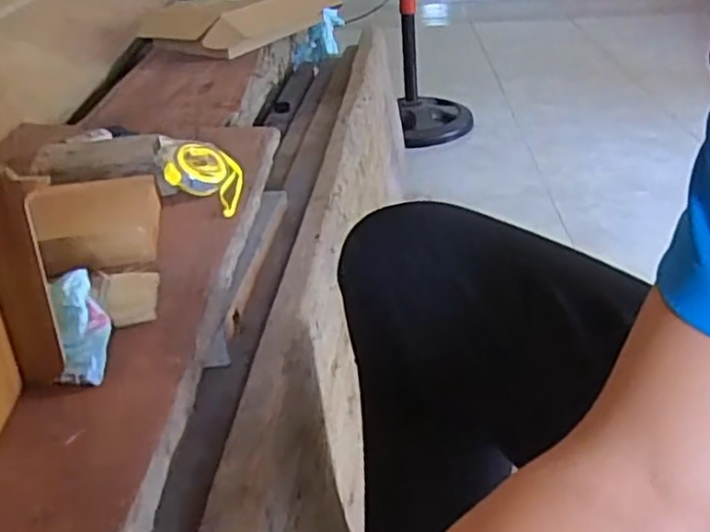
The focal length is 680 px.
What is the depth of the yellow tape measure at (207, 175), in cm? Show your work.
Endpoints: (164, 159), (240, 201)
True size ≈ 9.4 cm
Apparent size = √((240 - 164)² + (201 - 159)²) = 87 px
Depth = focal length × true size / apparent size = 680 × 9.4 / 87 = 73.5 cm
